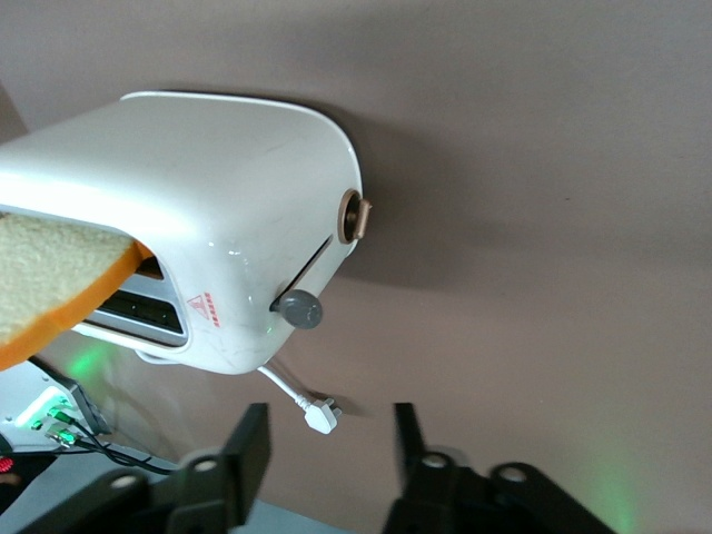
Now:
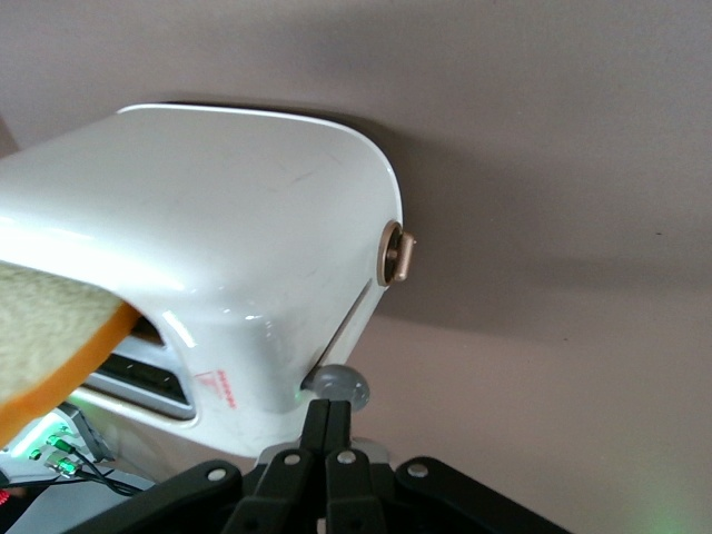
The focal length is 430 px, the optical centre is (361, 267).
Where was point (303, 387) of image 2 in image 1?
[271, 309]
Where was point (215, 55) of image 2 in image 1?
[204, 50]
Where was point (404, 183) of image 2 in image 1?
[363, 159]
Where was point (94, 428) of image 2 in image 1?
[91, 403]
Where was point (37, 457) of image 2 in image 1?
[38, 428]
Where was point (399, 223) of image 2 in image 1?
[359, 192]
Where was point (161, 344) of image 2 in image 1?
[161, 277]
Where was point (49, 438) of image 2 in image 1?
[50, 411]
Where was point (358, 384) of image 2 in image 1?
[314, 305]
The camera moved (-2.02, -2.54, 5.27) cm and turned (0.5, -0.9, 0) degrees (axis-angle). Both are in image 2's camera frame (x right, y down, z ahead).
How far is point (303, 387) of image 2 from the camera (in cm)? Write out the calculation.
Same point in image 1: (271, 309)
Lens distortion: small
Without the rotation = (271, 309) rotated by (-0.5, 0.9, 0) degrees = (278, 313)
Disparity in y = 313 - 387 = -74 px
Pixels from centre = 313 - 267 = 46 px
Depth = (focal length · move down - pixels from centre · move ahead) / disparity = (430 · (-2.54) - 46 · 5.27) / (-74) = (-1092.2 - 242.42) / (-74) = -1334.62 / (-74) = 18.0 cm
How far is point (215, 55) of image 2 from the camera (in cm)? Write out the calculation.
Same point in image 1: (204, 50)
Lens distortion: small
Without the rotation = (204, 50) rotated by (-0.5, 0.9, 0) degrees = (212, 56)
Disparity in x = 212 - 215 = -3 px, too small to triangulate
Depth by eye ≈ 27.2 cm
